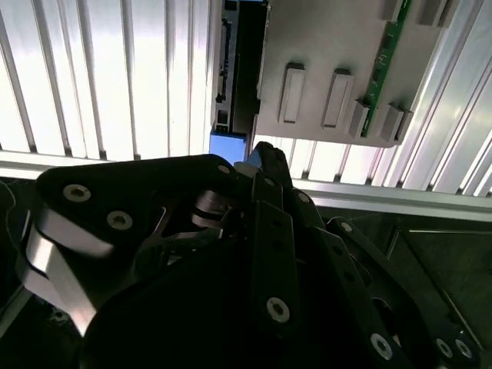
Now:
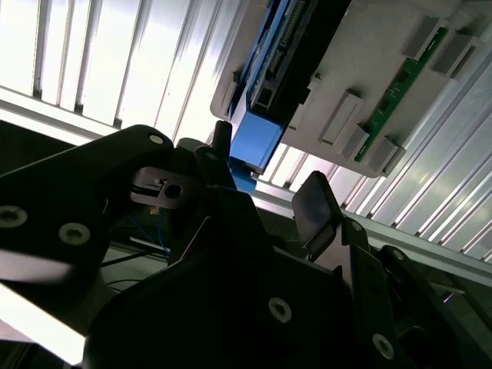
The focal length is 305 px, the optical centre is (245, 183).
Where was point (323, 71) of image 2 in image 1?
[306, 61]
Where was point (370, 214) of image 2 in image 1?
[400, 182]
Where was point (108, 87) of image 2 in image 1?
[121, 130]
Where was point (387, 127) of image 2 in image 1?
[388, 95]
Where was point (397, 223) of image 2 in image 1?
[432, 185]
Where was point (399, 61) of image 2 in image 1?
[380, 26]
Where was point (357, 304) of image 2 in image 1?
on the gripper
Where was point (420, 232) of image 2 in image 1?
[461, 188]
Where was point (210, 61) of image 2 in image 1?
[198, 83]
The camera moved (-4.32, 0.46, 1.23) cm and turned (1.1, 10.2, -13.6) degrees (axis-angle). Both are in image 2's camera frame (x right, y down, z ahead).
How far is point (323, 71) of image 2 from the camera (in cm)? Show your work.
In image 1: (306, 61)
Lens distortion: small
Without the rotation = (306, 61) rotated by (-1.1, -10.2, 13.6) degrees = (276, 82)
Parallax in x = 276 - 323 = -47 px
Pixels from centre = 276 - 245 = 31 px
Depth = (focal length × move right - pixels from centre × move ahead) / parallax = (305 × (-4.32) - 31 × 1.23) / (-47) = (-1317.6 - 38.13) / (-47) = -1355.73 / (-47) = 28.8 cm
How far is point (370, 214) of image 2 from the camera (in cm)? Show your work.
In image 1: (400, 182)
Lens distortion: small
Without the rotation = (400, 182) rotated by (-1.1, -10.2, 13.6) degrees = (333, 216)
Parallax in x = 333 - 370 = -37 px
Pixels from centre = 333 - 245 = 88 px
Depth = (focal length × move right - pixels from centre × move ahead) / parallax = (305 × (-4.32) - 88 × 1.23) / (-37) = (-1317.6 - 108.24) / (-37) = -1425.84 / (-37) = 38.5 cm
